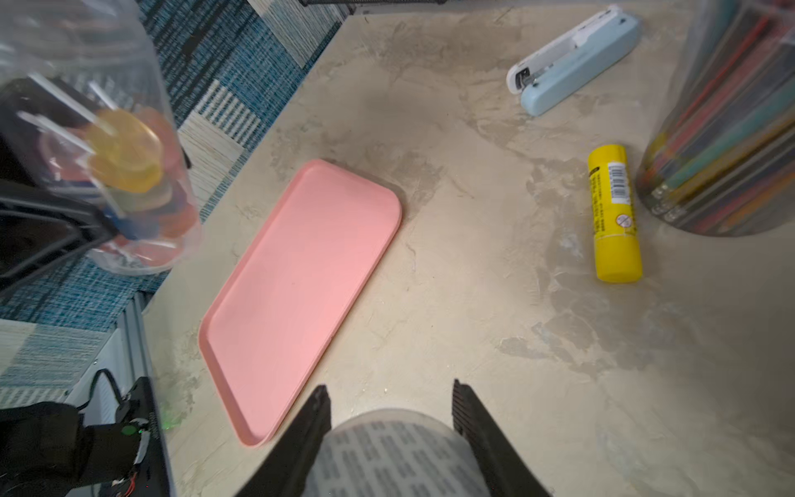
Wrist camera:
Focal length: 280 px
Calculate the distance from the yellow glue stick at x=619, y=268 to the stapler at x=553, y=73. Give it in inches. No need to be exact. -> 7in.
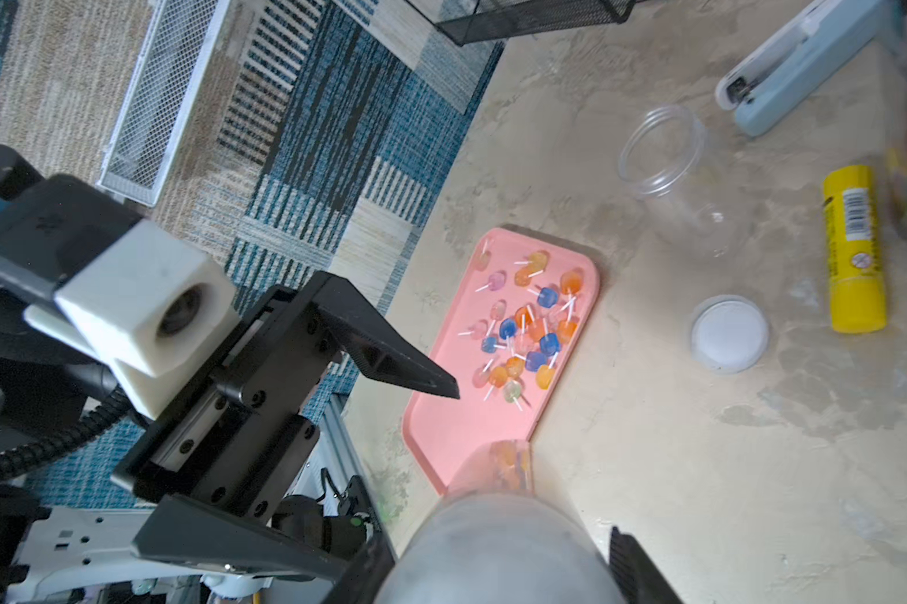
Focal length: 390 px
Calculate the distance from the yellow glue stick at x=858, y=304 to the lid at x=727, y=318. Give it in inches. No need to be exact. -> 3in.
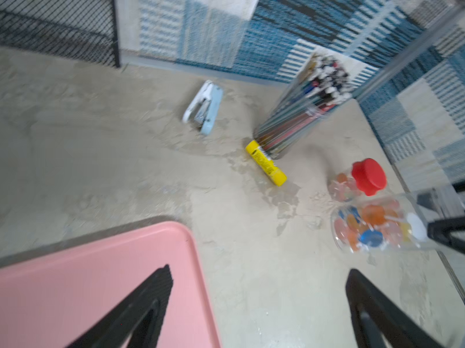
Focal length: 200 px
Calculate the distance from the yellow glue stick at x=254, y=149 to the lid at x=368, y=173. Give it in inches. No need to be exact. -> 9in.
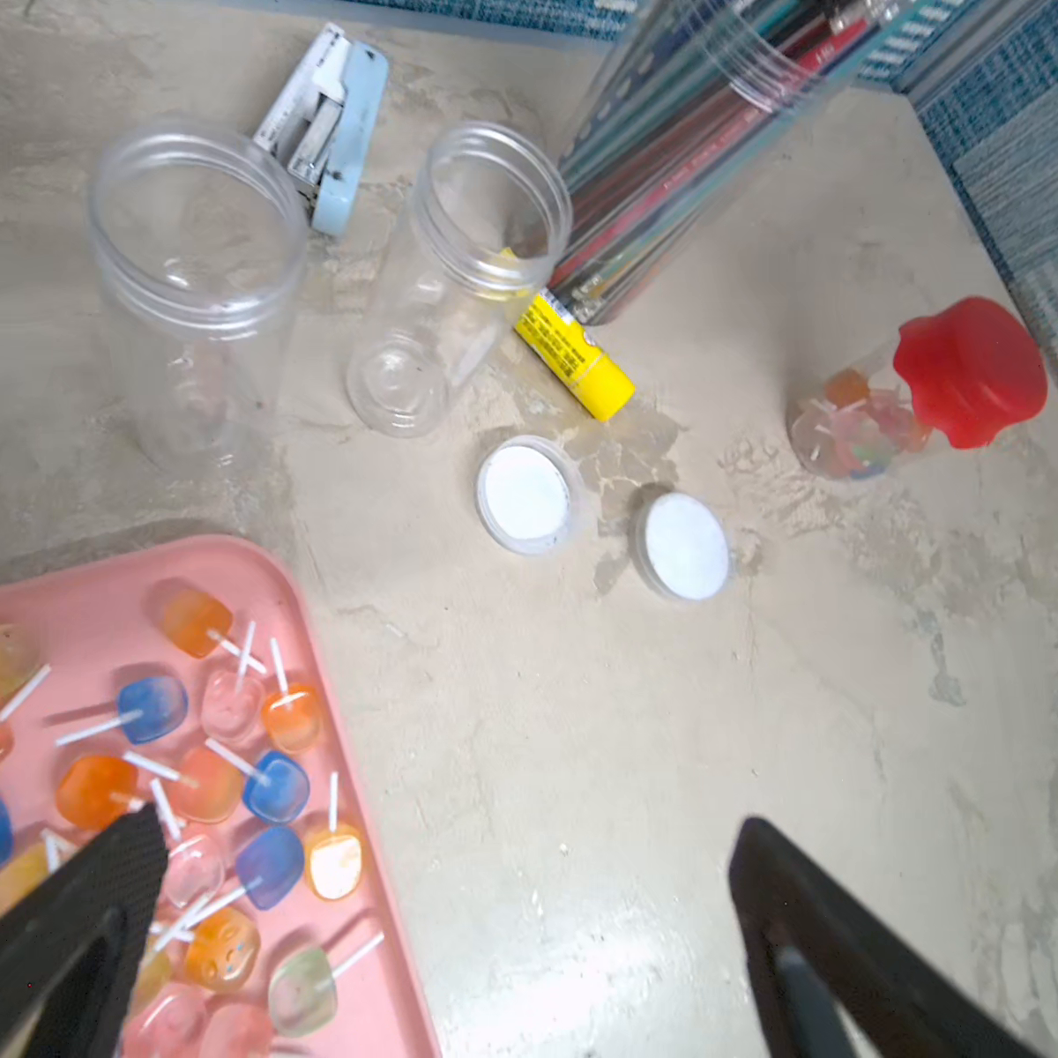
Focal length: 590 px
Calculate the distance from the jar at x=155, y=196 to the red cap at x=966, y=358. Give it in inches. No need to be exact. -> 14in.
